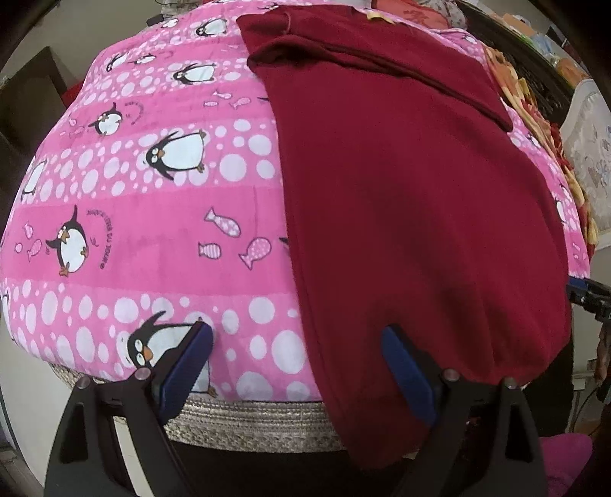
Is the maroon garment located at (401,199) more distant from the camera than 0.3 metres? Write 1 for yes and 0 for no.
0

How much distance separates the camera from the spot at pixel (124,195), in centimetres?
Maybe 13.4 centimetres.

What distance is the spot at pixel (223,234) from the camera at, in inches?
Roughly 5.3 inches from the viewpoint.

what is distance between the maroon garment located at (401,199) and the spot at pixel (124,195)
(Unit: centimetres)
Somewhere around 19.7 centimetres.

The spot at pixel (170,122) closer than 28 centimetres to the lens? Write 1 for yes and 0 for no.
1

